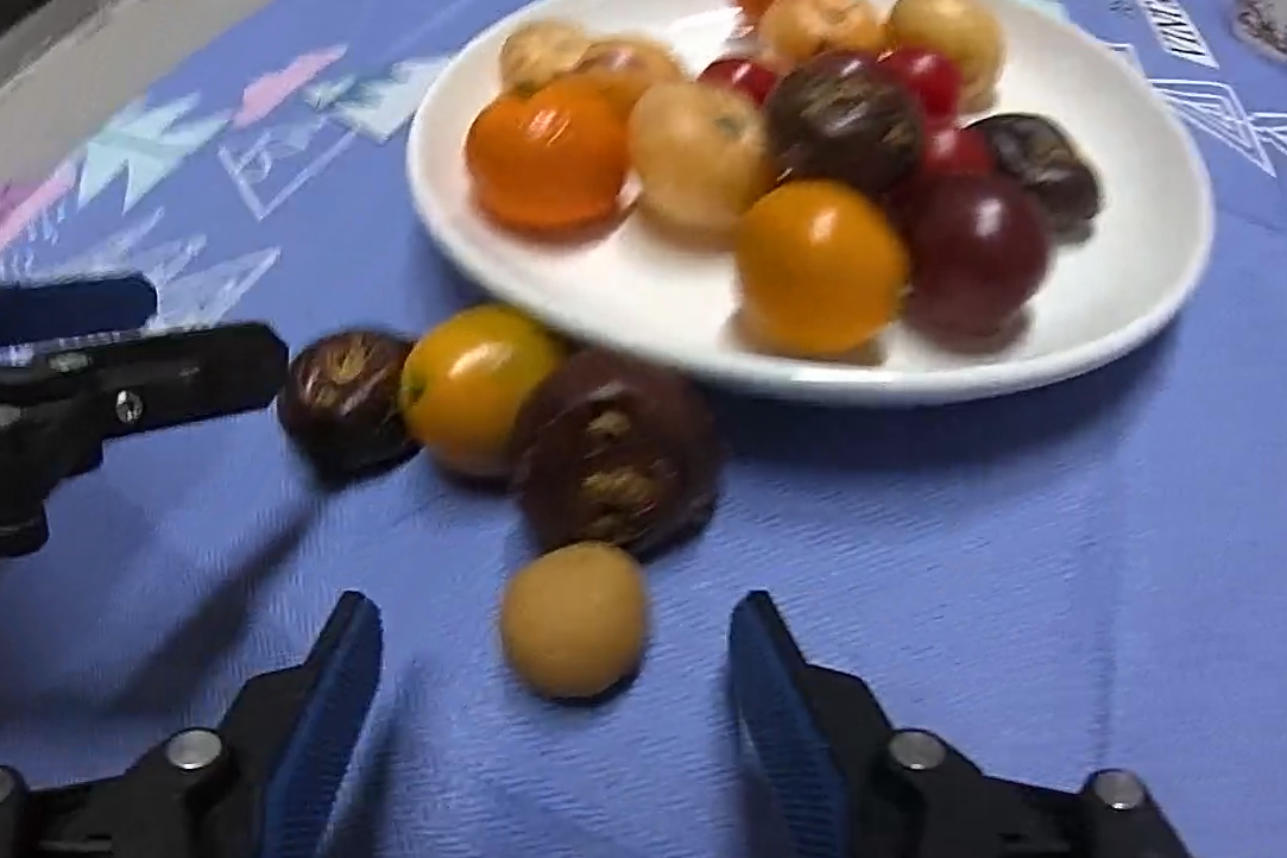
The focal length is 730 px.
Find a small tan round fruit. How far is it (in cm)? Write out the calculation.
Pixel: (573, 622)
Edges: (574, 544), (574, 699)
Span in the image = 699 - 544 = 155 px
True span ≈ 2.8 cm
Distance = focal length * true span / span in the image = 730 * 2.8 / 155 = 13.2 cm
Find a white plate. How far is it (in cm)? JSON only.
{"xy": [653, 300], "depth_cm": 18.7}
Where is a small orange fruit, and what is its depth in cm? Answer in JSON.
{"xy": [824, 267], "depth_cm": 13.9}
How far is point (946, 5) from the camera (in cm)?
19.7
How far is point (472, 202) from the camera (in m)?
0.204
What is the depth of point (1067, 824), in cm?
6.2
